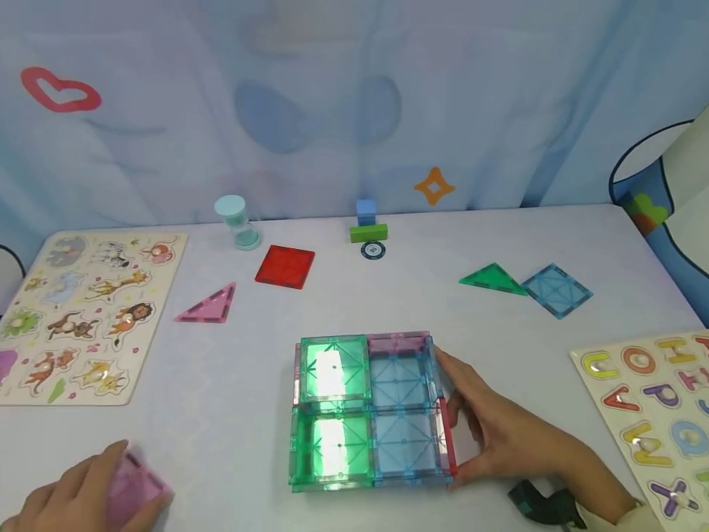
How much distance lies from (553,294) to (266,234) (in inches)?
18.21

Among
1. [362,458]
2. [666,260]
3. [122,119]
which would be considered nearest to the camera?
[362,458]

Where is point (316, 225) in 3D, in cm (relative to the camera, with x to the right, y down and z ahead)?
(-6.6, -7.9, 61.8)

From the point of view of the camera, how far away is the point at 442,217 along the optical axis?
621 mm

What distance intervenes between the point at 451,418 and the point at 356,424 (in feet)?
0.37

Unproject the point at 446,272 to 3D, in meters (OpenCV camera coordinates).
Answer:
(0.142, 0.010, 0.541)

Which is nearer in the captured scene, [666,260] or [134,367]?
[134,367]

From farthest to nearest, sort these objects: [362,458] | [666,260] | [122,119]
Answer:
[666,260] > [122,119] > [362,458]

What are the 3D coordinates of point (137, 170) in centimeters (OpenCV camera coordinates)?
(-31.2, -15.2, 51.5)

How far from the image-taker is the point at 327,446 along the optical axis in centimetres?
40.7

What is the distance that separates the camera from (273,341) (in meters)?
0.49

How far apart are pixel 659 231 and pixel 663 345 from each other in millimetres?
217

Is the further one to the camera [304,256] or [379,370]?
[304,256]

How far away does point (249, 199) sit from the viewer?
22.91 inches

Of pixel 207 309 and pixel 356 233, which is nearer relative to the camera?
pixel 207 309

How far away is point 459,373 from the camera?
1.283 feet

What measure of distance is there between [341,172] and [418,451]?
0.44 metres

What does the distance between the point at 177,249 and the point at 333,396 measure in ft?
1.26

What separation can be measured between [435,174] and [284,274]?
29.3cm

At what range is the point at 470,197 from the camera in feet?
1.95

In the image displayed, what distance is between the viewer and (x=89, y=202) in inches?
22.40

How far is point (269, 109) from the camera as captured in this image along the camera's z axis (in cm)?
44.7

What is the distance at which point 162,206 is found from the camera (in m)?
0.58
